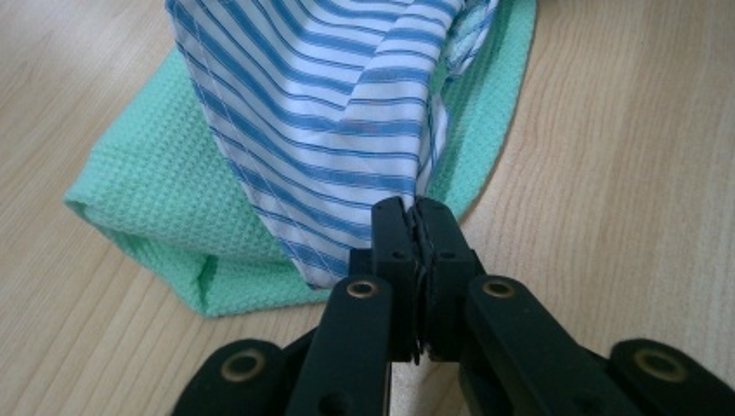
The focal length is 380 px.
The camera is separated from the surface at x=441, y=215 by 9.1 cm.
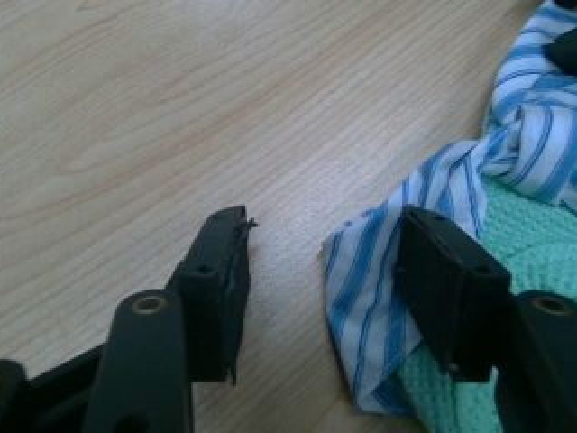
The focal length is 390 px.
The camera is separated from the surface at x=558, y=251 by 9.1 cm.
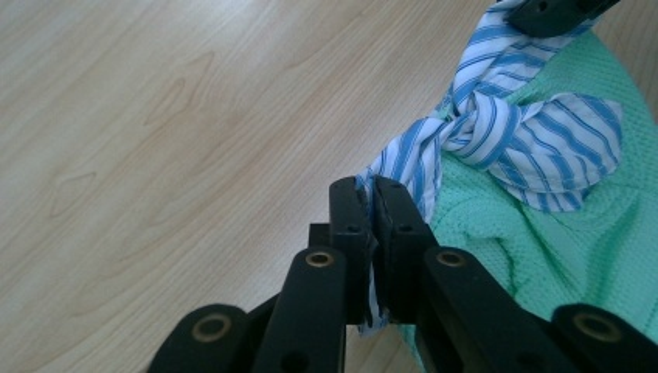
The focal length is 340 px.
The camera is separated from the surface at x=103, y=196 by 17.9 cm.
